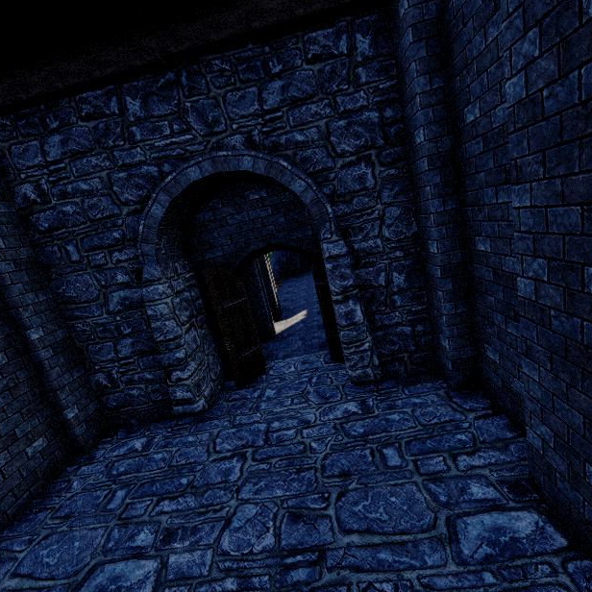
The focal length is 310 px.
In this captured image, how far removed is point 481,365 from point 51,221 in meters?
7.29

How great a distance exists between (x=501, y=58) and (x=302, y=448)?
5.01 m

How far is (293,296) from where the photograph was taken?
46.5ft

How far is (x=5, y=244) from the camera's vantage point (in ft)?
16.1

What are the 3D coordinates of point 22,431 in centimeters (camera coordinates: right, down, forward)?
(-421, 210, 473)

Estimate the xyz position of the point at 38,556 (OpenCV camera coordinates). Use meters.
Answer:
(-3.08, 3.13, 3.66)

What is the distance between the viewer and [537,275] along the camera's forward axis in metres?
2.38

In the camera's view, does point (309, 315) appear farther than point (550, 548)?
Yes

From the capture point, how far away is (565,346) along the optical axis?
2240 mm

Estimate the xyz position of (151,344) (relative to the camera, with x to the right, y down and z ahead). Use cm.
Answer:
(-267, 90, 568)

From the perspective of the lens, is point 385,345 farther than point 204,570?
Yes

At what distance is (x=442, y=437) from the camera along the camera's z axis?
158 inches

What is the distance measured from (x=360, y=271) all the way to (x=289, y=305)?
7.75m

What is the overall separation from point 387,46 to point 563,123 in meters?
3.58

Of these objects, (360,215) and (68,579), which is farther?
(360,215)

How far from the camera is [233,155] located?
4.77 meters

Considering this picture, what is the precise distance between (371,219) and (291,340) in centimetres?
471

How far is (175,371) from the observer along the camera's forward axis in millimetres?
5523

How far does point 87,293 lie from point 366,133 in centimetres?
543

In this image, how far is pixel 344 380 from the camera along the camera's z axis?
599cm

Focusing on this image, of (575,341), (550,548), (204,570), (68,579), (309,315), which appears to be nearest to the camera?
(575,341)

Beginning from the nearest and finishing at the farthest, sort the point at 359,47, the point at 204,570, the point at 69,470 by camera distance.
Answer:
the point at 204,570, the point at 359,47, the point at 69,470

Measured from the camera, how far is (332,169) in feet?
15.8
